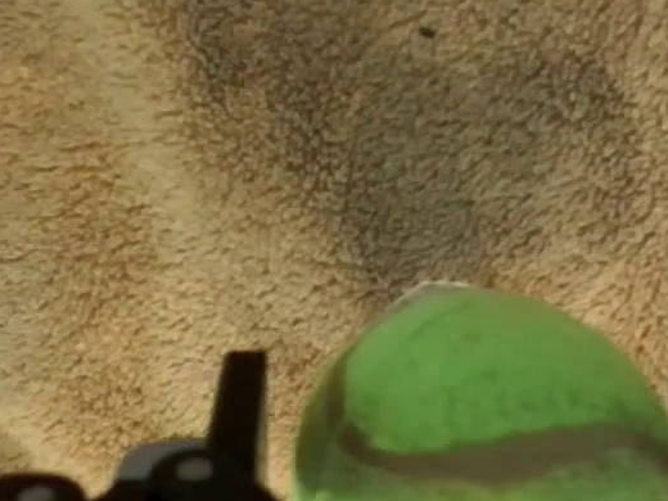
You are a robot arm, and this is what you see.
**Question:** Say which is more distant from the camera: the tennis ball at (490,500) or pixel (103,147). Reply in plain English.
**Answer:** Pixel (103,147) is deeper.

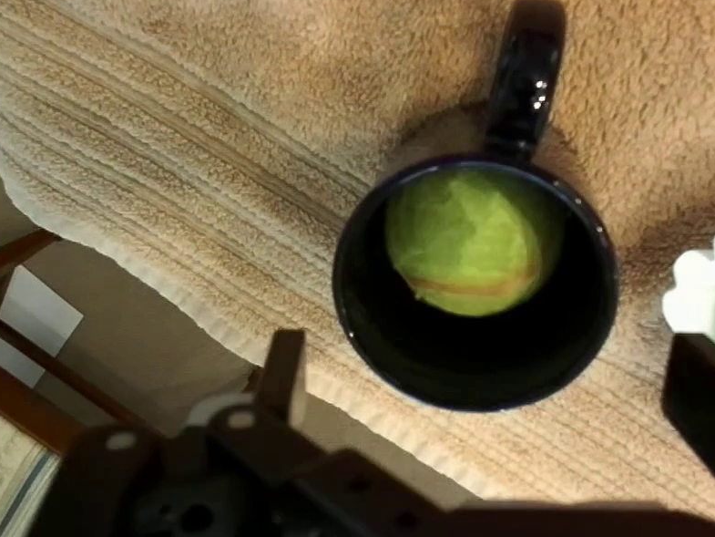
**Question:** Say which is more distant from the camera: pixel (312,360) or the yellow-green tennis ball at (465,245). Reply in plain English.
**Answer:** Pixel (312,360) is deeper.

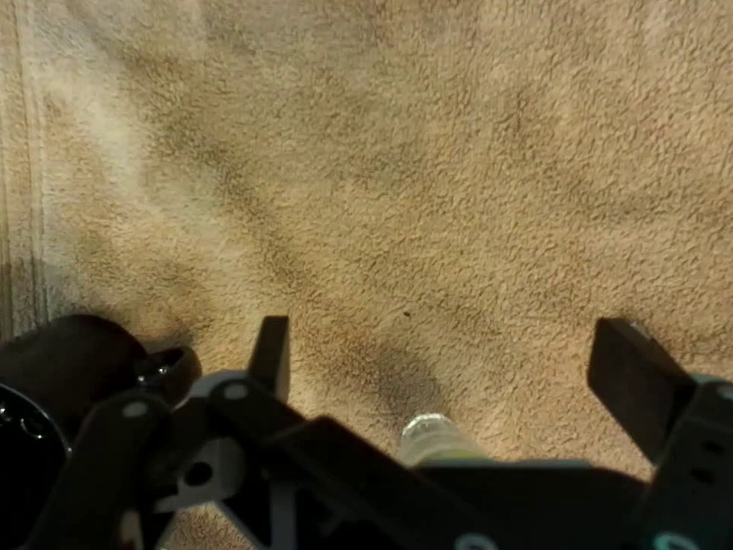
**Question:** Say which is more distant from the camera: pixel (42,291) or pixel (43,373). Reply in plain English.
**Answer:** Pixel (42,291) is deeper.

